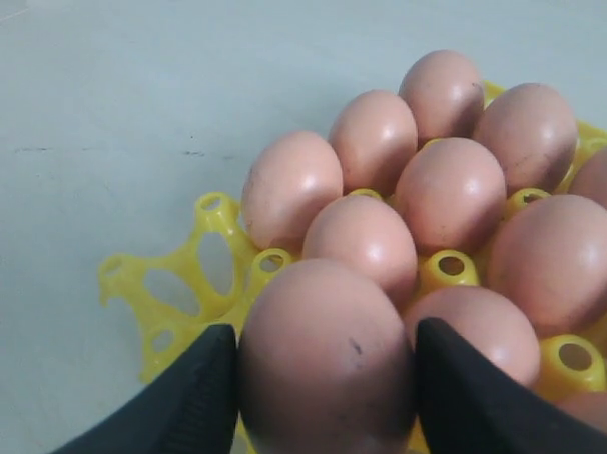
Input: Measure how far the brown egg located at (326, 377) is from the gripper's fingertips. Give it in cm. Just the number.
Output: 2.2
